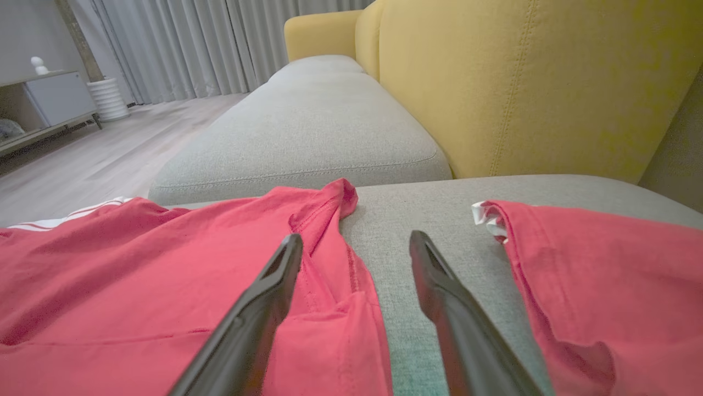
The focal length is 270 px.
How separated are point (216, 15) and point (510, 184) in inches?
144.73

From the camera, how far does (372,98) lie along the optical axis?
741 millimetres

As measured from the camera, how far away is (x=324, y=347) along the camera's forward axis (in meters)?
0.127

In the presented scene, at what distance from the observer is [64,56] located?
2246 mm

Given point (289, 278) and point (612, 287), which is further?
point (612, 287)

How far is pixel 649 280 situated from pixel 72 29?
12.272 ft

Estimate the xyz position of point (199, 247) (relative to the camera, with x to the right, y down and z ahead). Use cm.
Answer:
(-12.4, 2.2, 21.8)

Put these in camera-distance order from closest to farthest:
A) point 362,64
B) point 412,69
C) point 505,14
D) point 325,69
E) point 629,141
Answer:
point 505,14
point 629,141
point 412,69
point 325,69
point 362,64

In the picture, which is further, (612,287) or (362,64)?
(362,64)

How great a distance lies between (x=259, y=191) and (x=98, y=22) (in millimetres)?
3934

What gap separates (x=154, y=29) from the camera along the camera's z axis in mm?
2822

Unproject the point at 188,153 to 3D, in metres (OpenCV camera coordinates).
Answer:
(-0.307, -0.125, 0.500)

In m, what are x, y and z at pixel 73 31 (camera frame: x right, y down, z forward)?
(-2.456, -1.662, 2.211)

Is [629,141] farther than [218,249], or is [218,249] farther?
[629,141]

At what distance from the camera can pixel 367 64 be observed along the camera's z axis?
1485 millimetres

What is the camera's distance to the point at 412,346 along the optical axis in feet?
0.449

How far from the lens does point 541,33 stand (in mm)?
316

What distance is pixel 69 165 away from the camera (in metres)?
1.608

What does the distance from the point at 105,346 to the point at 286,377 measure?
0.343 feet

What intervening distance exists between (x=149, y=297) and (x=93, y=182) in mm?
1699

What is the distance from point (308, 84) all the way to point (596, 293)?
1.048 meters

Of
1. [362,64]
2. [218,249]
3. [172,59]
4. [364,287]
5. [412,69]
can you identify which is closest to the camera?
[364,287]

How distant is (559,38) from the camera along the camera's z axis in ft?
1.026
